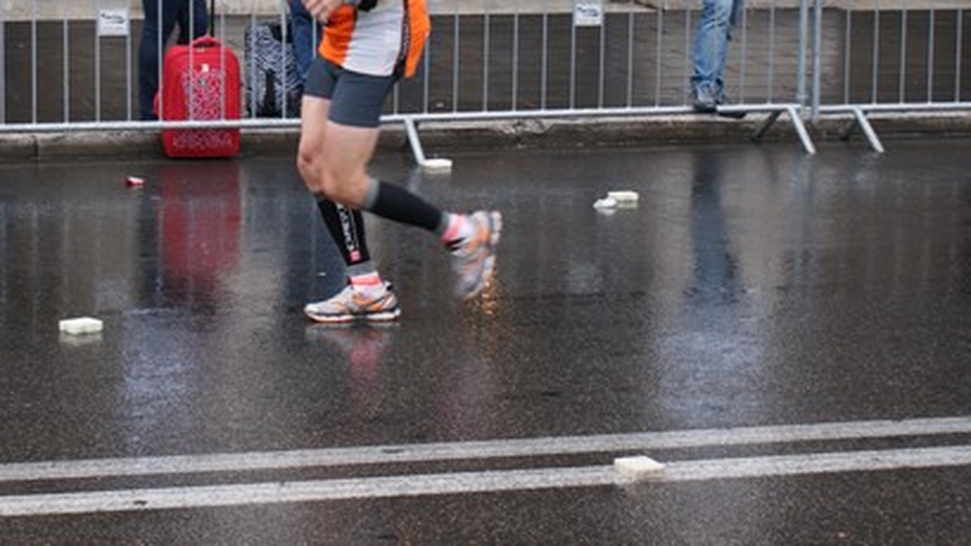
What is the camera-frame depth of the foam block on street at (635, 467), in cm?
666.8
